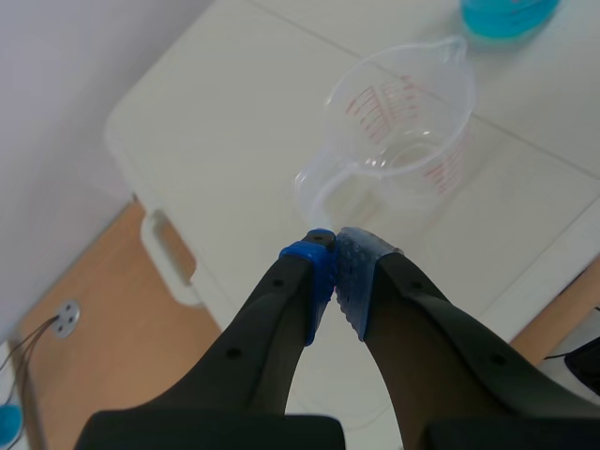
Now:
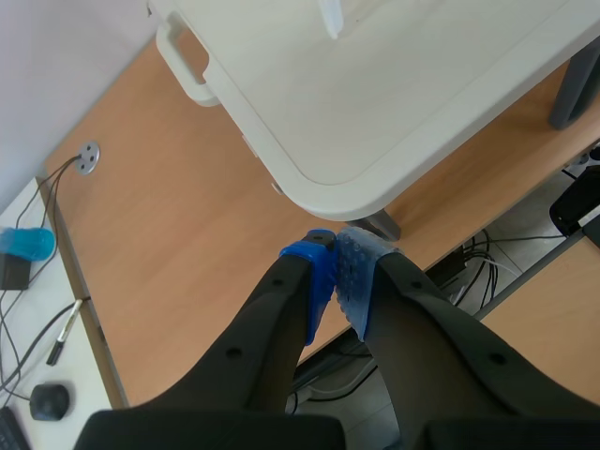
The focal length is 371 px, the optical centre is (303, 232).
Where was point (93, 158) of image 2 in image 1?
[72, 319]
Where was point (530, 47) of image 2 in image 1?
[534, 274]
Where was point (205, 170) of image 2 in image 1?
[193, 334]
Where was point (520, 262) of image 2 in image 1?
hidden
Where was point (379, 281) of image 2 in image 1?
on the gripper
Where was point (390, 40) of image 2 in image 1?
hidden
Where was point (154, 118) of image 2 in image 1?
[138, 276]
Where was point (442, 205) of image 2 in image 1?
hidden
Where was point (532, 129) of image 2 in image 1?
hidden
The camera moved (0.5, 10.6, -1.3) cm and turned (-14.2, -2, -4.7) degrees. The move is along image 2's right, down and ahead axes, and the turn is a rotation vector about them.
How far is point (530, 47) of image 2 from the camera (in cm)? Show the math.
Same point in image 1: (534, 274)
Lens distortion: small
Corrected for the turn = (534, 274) rotated by (14.2, 2, 4.7) degrees = (551, 201)
Shift in y = 201 - 47 = 154 px
Pixels from centre = 201 - 232 = -31 px
Depth = (focal length × move down - pixels from centre × move ahead) / shift = (371 × 10.6 - (-31) × (-1.3)) / 154 = (3932.6 - 40.3) / 154 = 3892.3 / 154 = 25.3 cm
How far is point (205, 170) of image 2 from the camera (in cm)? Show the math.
Same point in image 1: (193, 334)
Lens distortion: small
Corrected for the turn = (193, 334) rotated by (14.2, 2, 4.7) degrees = (206, 231)
Shift in y = 231 - 170 = 61 px
Pixels from centre = 231 - 232 = -1 px
Depth = (focal length × move down - pixels from centre × move ahead) / shift = (371 × 10.6 - (-1) × (-1.3)) / 61 = (3932.6 - 1.3) / 61 = 3931.3 / 61 = 64.4 cm
